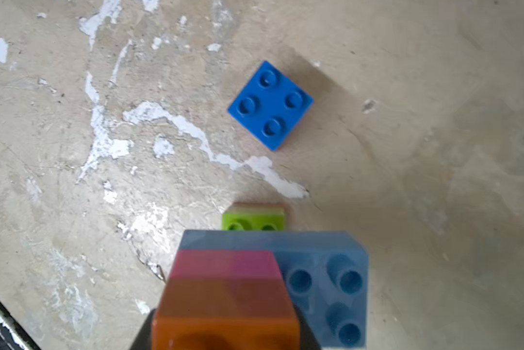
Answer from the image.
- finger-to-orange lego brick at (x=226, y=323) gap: 3.0 centimeters
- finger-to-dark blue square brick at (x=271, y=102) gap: 10.0 centimeters
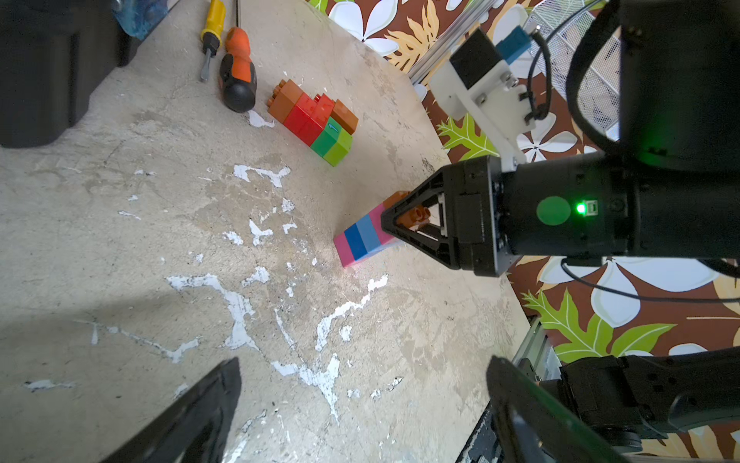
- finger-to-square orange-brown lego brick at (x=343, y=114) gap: 31.4 centimeters
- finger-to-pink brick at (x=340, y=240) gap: 18.4 centimeters
